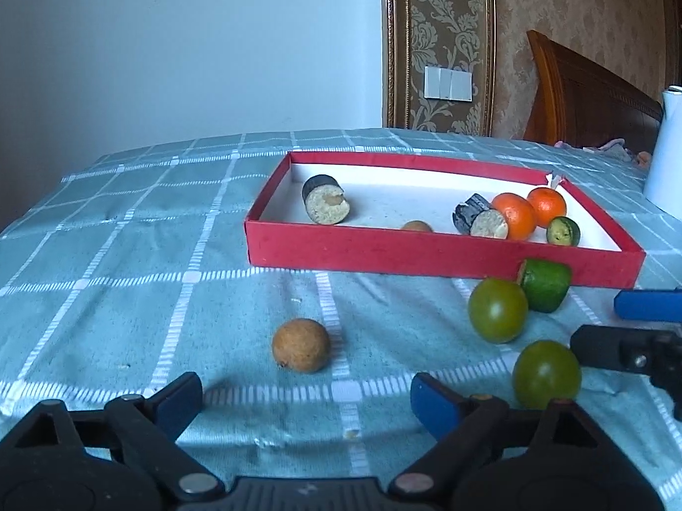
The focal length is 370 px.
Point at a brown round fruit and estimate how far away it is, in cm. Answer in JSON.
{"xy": [301, 345], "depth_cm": 16.4}
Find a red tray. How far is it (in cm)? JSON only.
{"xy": [441, 258], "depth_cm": 22.6}
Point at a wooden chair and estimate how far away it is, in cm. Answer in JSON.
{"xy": [585, 101], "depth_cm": 100.9}
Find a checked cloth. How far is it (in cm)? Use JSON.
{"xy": [120, 272], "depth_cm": 25.5}
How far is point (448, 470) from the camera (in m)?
0.064
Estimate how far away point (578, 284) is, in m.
0.226
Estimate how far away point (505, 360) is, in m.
0.172
